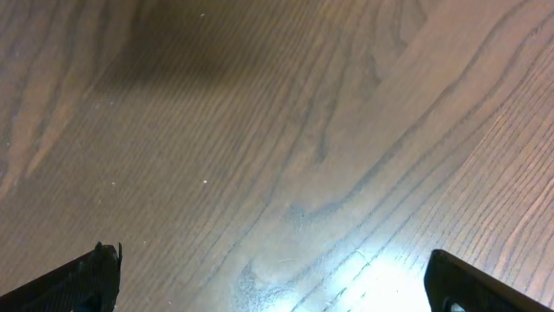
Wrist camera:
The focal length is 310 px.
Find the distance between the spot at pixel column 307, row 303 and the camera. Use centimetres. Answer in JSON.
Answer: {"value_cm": 25.9}
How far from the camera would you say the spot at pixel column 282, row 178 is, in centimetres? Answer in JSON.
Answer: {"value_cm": 25.2}
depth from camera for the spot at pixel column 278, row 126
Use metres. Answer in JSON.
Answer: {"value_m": 0.250}
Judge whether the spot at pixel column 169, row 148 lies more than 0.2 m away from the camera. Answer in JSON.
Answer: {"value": true}
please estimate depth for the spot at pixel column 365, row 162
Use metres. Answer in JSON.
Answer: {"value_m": 0.256}
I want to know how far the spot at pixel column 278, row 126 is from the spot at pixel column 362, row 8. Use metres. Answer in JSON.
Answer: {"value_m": 0.116}
